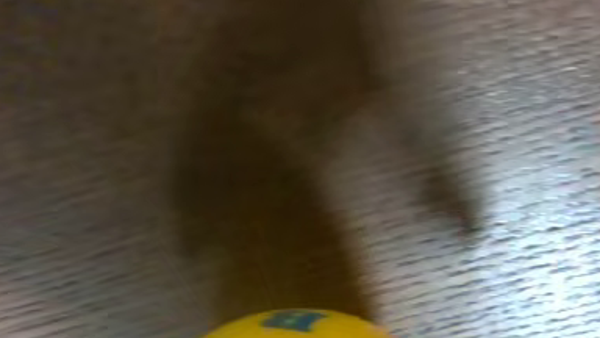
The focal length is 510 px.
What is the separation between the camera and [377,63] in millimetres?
98

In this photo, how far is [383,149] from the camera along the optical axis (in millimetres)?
105

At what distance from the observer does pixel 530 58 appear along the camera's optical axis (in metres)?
0.098

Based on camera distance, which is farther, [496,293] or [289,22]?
[496,293]

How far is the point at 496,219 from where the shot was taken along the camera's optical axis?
0.361 feet

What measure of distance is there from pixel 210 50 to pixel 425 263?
0.214 ft

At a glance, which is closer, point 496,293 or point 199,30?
point 199,30

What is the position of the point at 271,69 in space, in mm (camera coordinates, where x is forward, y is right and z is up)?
(99, -5, 19)

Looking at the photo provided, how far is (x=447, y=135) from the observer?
0.104 metres

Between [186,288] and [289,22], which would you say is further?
[186,288]

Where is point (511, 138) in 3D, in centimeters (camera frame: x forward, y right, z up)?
(10.4, 4.5, 0.7)

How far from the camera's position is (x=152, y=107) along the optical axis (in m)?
0.101

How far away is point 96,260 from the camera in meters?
0.114

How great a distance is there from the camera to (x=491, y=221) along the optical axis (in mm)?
110

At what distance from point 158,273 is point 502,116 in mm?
81

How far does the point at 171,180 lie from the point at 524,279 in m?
0.084

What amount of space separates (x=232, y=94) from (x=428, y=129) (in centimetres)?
4.0

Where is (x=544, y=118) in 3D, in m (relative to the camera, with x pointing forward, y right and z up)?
(0.102, 0.052, 0.011)

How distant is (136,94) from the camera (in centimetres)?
10.1

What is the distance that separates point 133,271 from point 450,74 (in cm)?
8.0
